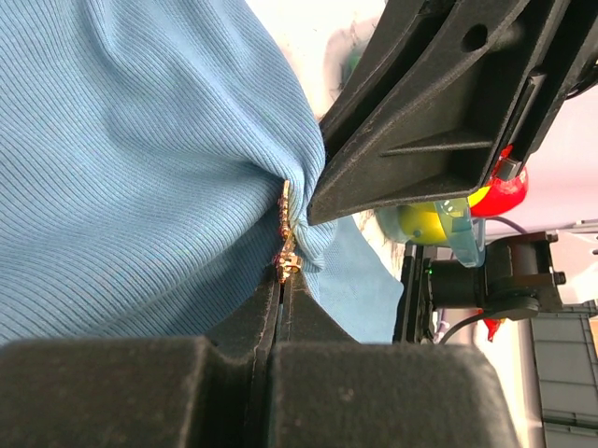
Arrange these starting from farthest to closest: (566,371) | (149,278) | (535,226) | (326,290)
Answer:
(566,371), (535,226), (326,290), (149,278)

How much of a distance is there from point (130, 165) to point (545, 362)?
98.17 inches

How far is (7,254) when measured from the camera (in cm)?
9.0

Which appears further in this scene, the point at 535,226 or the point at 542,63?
the point at 535,226

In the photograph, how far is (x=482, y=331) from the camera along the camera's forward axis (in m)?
0.869

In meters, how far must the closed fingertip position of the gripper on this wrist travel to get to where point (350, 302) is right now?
0.139

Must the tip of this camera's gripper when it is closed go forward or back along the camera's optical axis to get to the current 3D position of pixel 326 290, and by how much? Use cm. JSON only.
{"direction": "forward", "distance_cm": 9.3}

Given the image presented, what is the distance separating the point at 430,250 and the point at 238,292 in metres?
0.414

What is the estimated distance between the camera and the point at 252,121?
12.2cm

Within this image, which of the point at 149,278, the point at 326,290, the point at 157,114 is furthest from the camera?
the point at 326,290

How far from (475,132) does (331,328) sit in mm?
106

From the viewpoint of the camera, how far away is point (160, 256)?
4.01 inches

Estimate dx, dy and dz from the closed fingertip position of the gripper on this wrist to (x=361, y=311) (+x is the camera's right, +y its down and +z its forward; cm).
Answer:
(5.4, 4.7, 14.1)

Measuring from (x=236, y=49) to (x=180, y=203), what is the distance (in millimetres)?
61

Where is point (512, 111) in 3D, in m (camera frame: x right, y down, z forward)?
(0.079, -0.044, 0.136)

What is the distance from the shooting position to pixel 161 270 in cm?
10.2

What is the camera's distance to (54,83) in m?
0.105

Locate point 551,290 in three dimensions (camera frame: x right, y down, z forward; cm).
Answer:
(25.3, 6.3, 36.5)

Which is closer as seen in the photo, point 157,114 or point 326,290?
point 157,114

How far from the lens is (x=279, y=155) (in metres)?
0.120

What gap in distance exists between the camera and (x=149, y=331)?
0.391ft

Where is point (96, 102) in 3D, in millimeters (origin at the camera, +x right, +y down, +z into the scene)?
(-65, -40, 115)

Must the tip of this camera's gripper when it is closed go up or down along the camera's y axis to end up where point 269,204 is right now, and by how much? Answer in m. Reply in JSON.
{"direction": "up", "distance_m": 0.027}

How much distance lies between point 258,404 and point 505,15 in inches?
4.90

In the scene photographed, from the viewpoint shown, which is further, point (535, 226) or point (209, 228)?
point (535, 226)

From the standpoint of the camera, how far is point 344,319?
10.41 inches
